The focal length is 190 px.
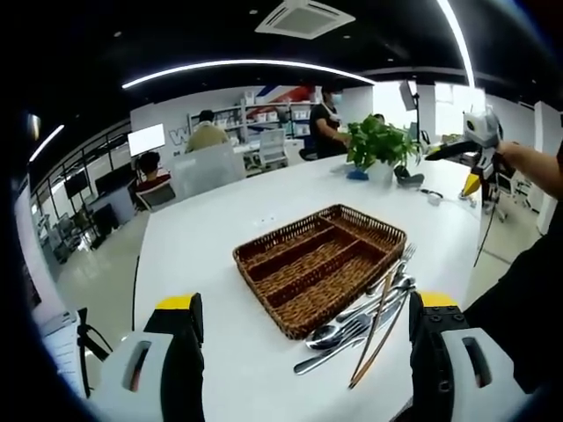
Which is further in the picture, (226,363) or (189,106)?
(189,106)

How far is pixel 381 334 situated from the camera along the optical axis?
0.244 m

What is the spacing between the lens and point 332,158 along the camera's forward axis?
142.4cm

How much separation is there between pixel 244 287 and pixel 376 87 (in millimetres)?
5879

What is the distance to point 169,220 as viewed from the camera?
696mm

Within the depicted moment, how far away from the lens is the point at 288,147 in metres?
2.891

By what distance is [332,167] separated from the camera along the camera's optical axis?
118.0cm

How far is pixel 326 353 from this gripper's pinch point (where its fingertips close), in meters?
0.201

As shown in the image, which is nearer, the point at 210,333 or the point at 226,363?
the point at 226,363

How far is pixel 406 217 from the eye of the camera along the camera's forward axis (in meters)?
0.554

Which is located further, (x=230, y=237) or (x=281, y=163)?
(x=281, y=163)

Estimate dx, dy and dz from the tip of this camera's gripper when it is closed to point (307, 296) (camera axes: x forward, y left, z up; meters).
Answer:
(0.210, -0.019, -0.105)

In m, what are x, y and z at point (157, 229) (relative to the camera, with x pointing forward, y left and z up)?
(0.616, 0.593, -0.058)

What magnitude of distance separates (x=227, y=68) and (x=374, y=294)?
474.2cm

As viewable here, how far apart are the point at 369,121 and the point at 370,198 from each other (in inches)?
15.00

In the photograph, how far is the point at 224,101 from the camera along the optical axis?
11.814 feet

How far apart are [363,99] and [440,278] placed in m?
5.829

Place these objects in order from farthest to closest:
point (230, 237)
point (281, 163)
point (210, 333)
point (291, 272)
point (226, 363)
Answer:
point (281, 163)
point (230, 237)
point (291, 272)
point (210, 333)
point (226, 363)

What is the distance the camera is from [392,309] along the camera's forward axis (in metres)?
0.284

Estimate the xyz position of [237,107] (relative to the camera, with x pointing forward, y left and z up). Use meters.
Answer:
(3.729, 1.477, 2.600)

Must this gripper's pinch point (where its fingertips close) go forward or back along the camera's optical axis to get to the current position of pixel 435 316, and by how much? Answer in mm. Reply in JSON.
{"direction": "back", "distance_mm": 59}

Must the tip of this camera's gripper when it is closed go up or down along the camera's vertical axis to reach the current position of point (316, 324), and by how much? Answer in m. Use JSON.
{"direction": "down", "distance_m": 0.126}

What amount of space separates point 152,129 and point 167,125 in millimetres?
1478

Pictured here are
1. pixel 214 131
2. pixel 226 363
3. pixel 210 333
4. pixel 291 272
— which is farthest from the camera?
pixel 214 131

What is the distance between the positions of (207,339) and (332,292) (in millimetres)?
257

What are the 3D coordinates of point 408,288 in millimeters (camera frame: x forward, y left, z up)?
(314, -227, -150)

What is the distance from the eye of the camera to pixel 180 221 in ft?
2.216
